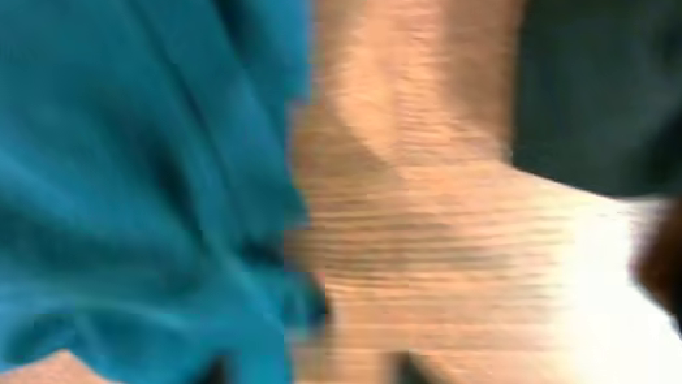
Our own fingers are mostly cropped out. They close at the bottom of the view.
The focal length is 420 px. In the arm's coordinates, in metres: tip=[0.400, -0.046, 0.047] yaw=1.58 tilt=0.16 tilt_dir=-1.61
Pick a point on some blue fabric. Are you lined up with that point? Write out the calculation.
Blue fabric: at (104, 90)
Going straight down, the gripper lands at: (347, 248)
Gap right in the picture ≈ -0.081 m
Gap up in the picture ≈ 0.051 m
Picture right, in the arm's axes = (cos(yaw), sin(yaw)) = (cos(1.58), sin(1.58)) = (-0.009, 1.000)
Picture up, in the arm's axes = (-sin(yaw), cos(yaw)) = (-1.000, -0.009)
Move = gap right · picture right + gap up · picture up = -0.081 · (-0.009, 1.000) + 0.051 · (-1.000, -0.009) = (-0.050, -0.081) m
Goal = tip + move = (0.400, -0.046) + (-0.050, -0.081) = (0.350, -0.127) m
Distance to move = √((-0.050)² + (-0.081)²) = 0.095 m
Lined up (within 0.02 m)? 0.095 ≥ 0.02, so no
